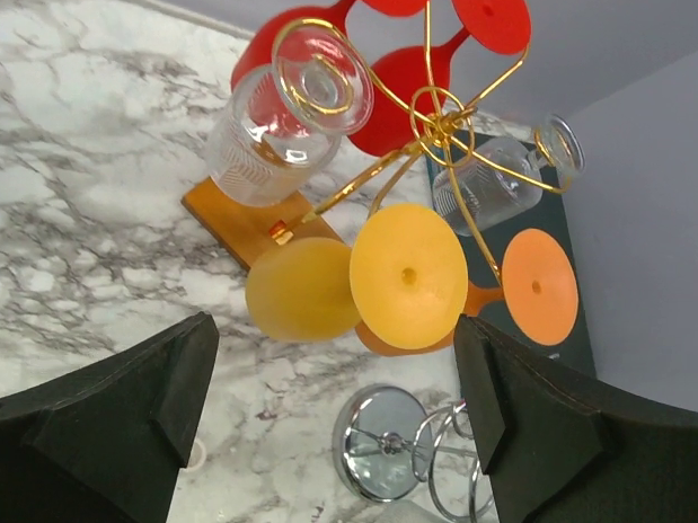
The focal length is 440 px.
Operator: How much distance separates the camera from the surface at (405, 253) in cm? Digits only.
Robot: 23.1
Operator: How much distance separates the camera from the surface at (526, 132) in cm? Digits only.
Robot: 90.1
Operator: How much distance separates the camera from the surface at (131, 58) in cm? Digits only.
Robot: 52.6
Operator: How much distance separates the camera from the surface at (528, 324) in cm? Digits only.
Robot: 26.8
